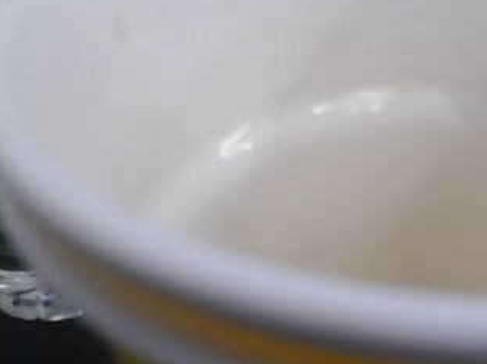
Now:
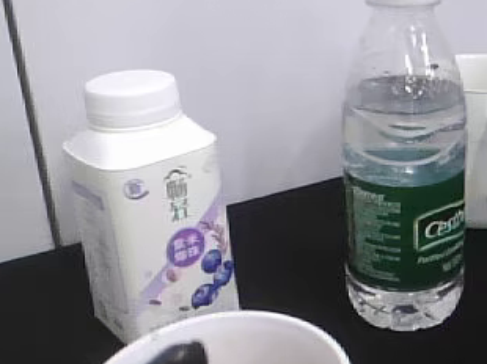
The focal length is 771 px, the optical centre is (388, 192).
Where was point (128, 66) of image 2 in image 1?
out of view
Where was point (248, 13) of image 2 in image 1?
out of view
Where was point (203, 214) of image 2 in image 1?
out of view
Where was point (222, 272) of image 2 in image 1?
out of view
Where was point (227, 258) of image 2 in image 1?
out of view
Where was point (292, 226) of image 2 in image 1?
out of view
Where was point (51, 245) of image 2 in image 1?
out of view
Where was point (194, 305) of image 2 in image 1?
out of view
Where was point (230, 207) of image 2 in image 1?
out of view
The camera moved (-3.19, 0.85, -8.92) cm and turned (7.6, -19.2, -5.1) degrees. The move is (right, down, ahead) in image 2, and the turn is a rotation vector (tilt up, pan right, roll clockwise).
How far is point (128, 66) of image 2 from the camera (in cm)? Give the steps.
In image 1: out of view, so can't triangulate
Depth: about 45.2 cm
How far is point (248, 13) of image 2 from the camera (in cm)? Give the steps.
In image 1: out of view, so can't triangulate
Depth: about 48.1 cm
